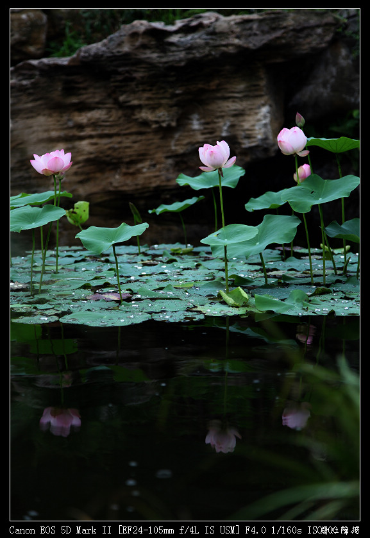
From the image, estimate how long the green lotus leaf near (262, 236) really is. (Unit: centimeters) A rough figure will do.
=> 39 cm
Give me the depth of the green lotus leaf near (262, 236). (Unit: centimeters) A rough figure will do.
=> 292 cm
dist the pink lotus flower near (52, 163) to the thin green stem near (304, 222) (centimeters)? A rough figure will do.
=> 117 cm
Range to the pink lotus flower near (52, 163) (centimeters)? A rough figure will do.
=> 303 cm
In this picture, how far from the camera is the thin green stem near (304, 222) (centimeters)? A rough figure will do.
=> 312 cm
